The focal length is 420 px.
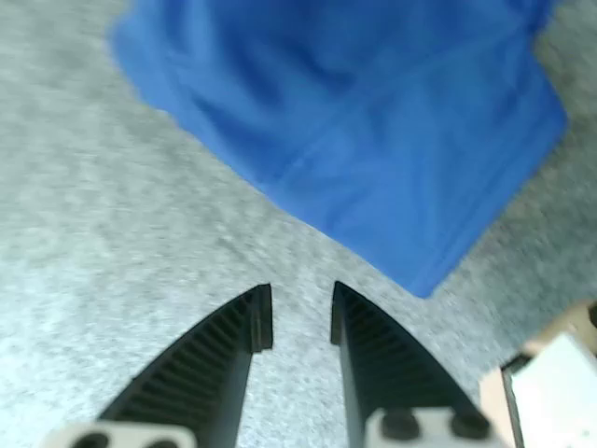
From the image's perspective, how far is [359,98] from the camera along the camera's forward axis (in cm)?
20.3

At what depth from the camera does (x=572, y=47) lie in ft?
0.62

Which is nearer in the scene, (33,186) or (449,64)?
(449,64)

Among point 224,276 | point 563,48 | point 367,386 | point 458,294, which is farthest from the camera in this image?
point 224,276

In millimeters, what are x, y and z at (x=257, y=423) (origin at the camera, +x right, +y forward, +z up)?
(-26, 285, -133)

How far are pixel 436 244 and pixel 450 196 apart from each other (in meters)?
0.02

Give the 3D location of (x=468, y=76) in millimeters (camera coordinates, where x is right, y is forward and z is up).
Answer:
(79, 195, 68)

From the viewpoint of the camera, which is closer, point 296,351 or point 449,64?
point 449,64

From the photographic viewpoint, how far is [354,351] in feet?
0.34

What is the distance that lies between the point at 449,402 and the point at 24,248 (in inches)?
11.63

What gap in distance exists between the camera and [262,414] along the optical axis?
28.2 centimetres

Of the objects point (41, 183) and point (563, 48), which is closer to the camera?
point (563, 48)

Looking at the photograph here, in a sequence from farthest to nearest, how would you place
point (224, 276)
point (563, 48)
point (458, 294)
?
point (224, 276), point (458, 294), point (563, 48)

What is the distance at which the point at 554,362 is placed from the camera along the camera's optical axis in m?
0.22

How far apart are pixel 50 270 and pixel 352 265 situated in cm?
20.4

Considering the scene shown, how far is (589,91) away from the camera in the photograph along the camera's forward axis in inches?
7.61

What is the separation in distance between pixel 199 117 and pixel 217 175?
3.8cm

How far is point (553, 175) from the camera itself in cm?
20.6

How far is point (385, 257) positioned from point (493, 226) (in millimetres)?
58

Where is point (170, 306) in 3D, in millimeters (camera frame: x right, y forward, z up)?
(-82, 274, -53)

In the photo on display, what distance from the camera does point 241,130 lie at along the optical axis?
0.702ft

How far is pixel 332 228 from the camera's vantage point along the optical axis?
223 mm

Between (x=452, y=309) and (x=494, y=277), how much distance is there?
1.11 inches
